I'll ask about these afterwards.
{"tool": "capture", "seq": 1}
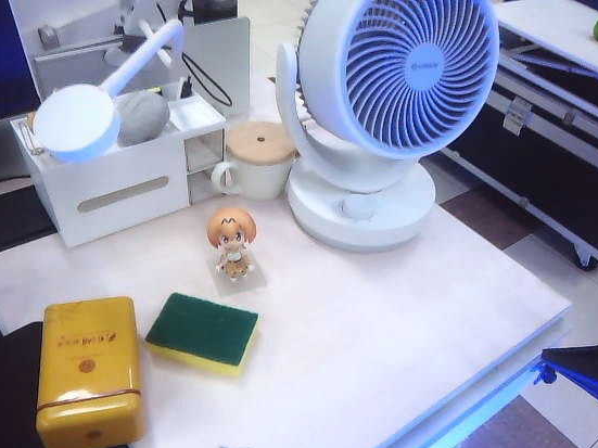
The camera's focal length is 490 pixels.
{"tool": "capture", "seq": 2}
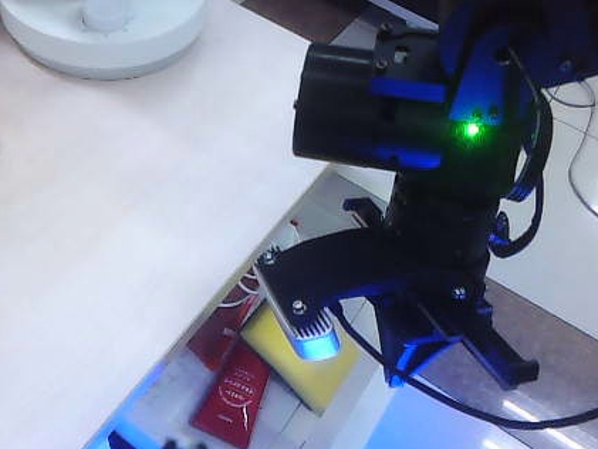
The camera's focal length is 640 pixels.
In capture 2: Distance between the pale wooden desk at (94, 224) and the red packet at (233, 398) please Approx. 8.2 in.
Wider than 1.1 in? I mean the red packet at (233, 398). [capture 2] Yes.
